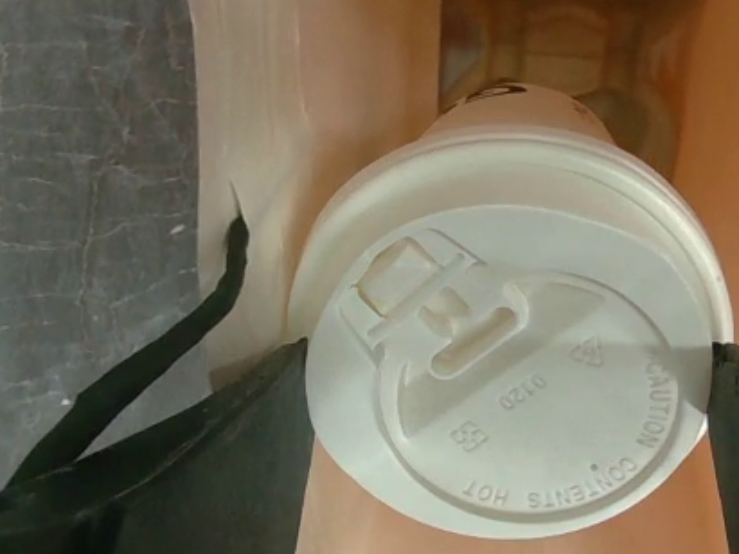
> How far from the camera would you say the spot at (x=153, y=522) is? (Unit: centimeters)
8.5 centimeters, roughly.
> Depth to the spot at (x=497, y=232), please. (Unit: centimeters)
Roughly 13.2 centimeters from the viewpoint.
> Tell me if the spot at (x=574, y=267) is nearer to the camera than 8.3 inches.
Yes.
